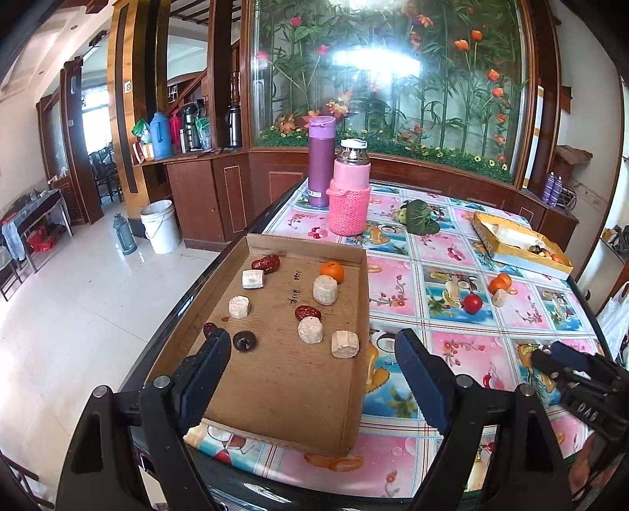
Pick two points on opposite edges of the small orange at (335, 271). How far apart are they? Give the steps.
True size: about 3.6 cm
Edge pixels: (322, 265), (344, 276)
Apparent size = sqrt((344 - 322)^2 + (276 - 265)^2) = 25 px
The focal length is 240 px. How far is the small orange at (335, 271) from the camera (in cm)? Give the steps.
Depth = focal length * true size / apparent size = 240 * 3.6 / 25 = 34.6 cm
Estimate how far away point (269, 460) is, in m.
0.17
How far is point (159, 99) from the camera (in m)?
1.40
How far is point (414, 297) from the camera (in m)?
0.35
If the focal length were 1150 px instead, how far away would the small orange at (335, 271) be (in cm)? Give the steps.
Depth = focal length * true size / apparent size = 1150 * 3.6 / 25 = 165.6 cm
